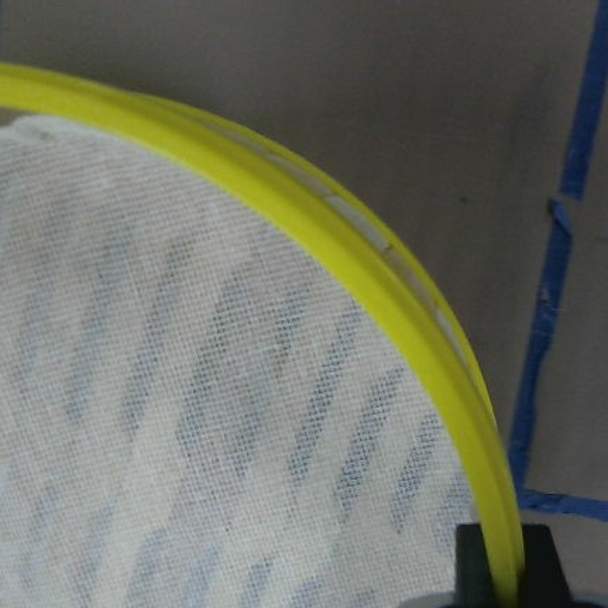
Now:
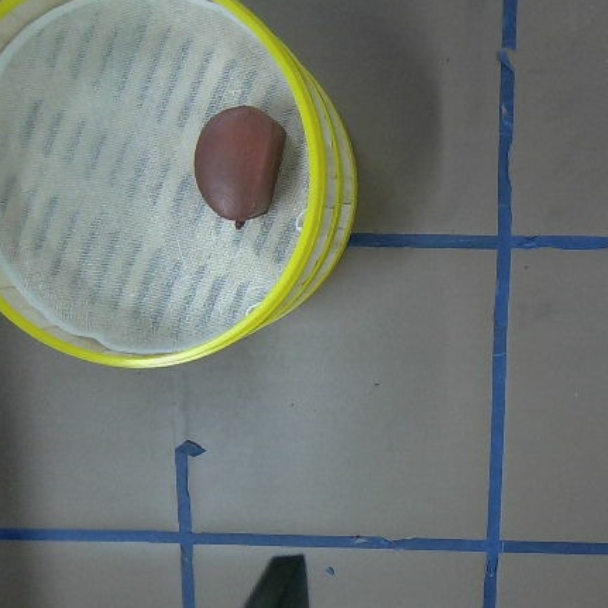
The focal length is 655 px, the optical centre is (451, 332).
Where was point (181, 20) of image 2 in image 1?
out of view
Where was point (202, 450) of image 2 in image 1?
out of view
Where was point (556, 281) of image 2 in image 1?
[587, 568]
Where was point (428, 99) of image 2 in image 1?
[421, 258]
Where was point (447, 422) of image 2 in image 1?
out of view
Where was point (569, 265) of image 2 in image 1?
out of view
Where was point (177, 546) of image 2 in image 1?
out of view
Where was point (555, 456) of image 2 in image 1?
out of view
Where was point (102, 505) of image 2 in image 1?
out of view
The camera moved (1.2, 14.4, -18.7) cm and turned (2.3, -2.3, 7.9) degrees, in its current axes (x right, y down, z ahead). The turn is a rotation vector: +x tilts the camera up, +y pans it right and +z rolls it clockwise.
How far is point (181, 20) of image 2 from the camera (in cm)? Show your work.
Same point in image 1: out of view, so can't triangulate
Depth by eye: about 36.2 cm
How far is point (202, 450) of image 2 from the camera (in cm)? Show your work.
Same point in image 1: out of view, so can't triangulate
Depth by eye: about 50.0 cm
